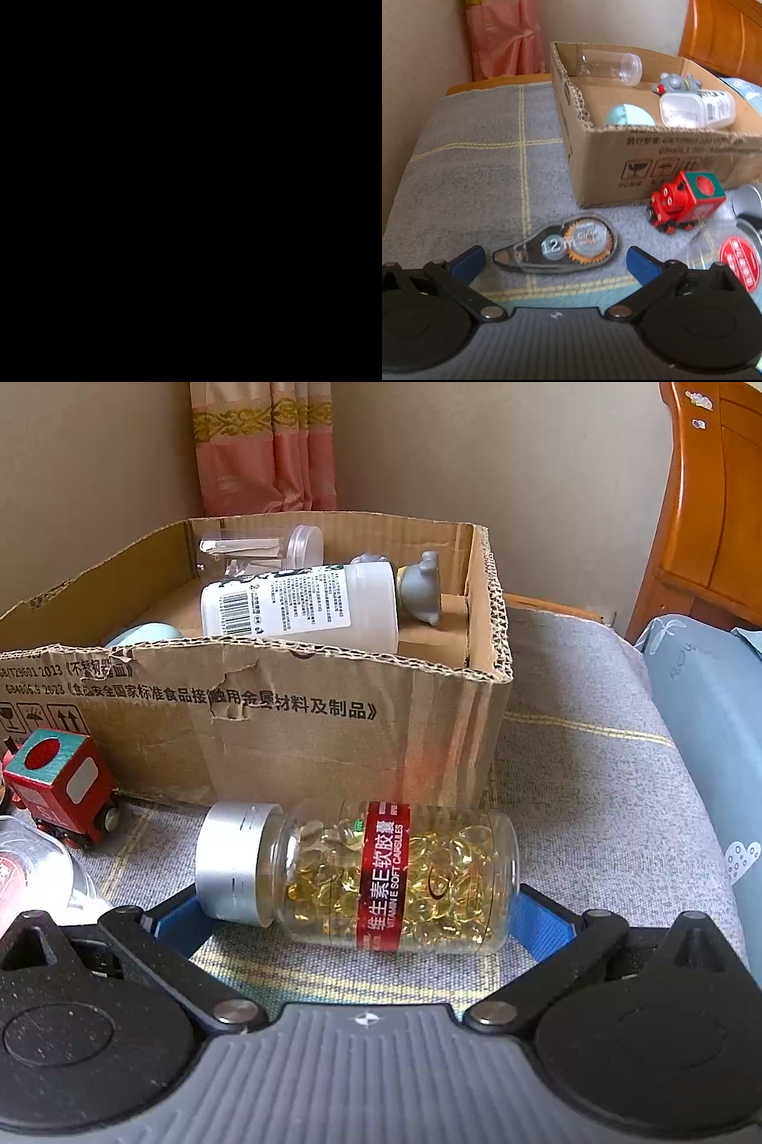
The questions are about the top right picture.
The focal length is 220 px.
Prompt: How far away from the viewer does the red label at (734, 263) sit? Tell me briefly.
Response: The distance from the camera to the red label at (734, 263) is 4.1 in.

Prompt: Compared with the cardboard box at (675, 158), is the pink curtain at (506, 38) farther from the camera? (yes/no)
Response: Yes

Prompt: Find the distance between the red toy train at (684, 202) and the camera. Tell me briefly.
Response: The red toy train at (684, 202) has a depth from the camera of 5.2 in.

Prompt: Which is more close to camera, pixel (483, 81) or pixel (593, 133)? Tell me briefly.
Response: Between pixel (483, 81) and pixel (593, 133), the one more in the foreground is pixel (593, 133).

